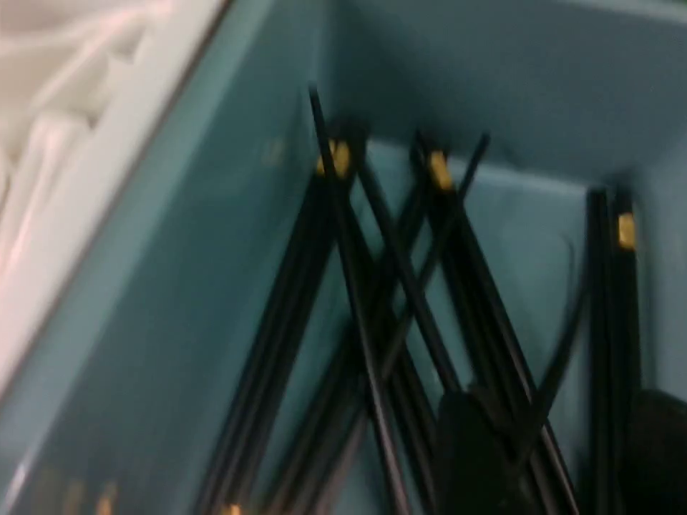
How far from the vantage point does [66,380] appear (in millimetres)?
168

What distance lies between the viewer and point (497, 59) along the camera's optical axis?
30.8cm

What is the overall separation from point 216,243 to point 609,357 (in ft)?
0.564

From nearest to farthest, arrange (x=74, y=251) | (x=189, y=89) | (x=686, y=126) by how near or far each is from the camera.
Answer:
(x=74, y=251)
(x=189, y=89)
(x=686, y=126)

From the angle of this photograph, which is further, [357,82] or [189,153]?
[357,82]

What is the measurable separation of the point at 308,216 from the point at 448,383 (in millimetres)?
105

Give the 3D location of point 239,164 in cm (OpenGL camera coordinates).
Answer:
(-4.2, 3.7, -25.9)

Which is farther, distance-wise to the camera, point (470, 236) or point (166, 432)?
point (470, 236)

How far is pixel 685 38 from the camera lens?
28.1 centimetres

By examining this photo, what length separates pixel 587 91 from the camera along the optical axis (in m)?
0.309

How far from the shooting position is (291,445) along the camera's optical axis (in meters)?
0.251

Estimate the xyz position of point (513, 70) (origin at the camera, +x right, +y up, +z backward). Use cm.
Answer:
(7.9, 8.8, -31.0)

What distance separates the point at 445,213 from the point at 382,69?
78 mm

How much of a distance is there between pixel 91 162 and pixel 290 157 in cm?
11.7

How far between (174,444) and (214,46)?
153 millimetres

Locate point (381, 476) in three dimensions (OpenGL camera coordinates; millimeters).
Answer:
(14, -85, -251)

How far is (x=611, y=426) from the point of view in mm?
260

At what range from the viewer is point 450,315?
0.294 metres

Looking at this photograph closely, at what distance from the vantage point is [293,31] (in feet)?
0.979

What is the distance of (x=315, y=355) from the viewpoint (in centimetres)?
27.7

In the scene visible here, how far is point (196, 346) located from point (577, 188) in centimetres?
22.0

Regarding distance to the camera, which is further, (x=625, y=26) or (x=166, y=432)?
(x=625, y=26)

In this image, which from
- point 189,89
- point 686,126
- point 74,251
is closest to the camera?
point 74,251
